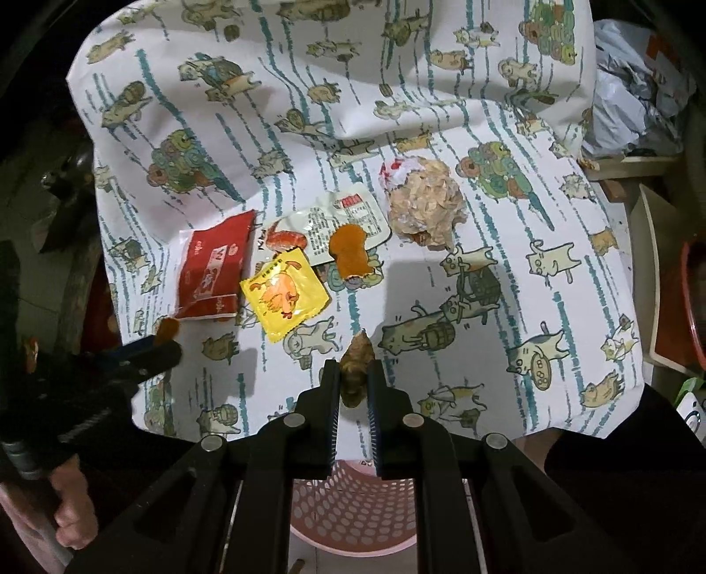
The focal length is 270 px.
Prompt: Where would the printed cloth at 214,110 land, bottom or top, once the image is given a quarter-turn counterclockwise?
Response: bottom

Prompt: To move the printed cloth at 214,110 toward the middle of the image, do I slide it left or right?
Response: right

